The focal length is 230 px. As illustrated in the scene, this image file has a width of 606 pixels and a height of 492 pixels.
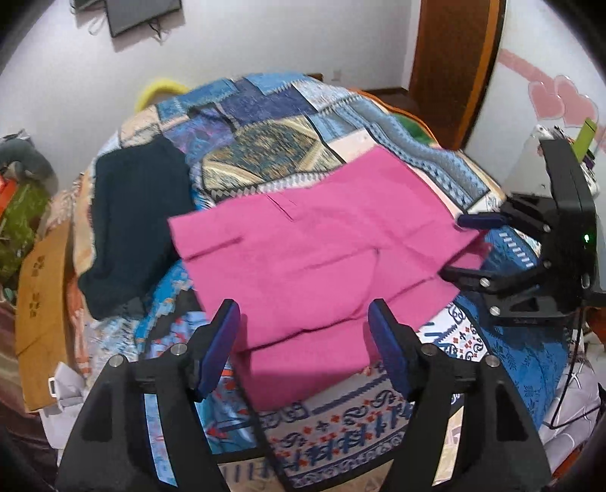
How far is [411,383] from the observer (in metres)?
0.061

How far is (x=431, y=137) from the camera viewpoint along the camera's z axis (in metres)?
0.427

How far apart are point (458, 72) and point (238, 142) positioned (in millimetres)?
2037

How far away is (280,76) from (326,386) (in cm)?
77.4

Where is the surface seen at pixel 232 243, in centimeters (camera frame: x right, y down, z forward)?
(-5.6, -0.1, 17.6)

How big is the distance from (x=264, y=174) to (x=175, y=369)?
13.09 inches

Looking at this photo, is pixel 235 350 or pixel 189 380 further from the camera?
pixel 235 350

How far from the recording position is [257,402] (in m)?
0.110

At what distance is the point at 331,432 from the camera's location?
0.099 m

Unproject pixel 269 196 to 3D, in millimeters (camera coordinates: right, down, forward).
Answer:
(-33, -46, 220)

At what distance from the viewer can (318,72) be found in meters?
1.401

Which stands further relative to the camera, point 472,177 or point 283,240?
point 472,177

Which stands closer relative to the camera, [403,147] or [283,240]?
[283,240]

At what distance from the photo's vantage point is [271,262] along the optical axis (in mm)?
168

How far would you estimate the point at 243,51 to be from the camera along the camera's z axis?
1025 mm

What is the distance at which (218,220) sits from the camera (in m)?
0.190

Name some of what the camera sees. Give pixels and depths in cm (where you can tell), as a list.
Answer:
- wooden board [41, 302]
- patchwork quilt [264, 151]: 37.8 cm
- brown door [451, 56]
- dark folded garment [132, 219]: 29.2 cm

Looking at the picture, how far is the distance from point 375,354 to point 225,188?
0.298 meters
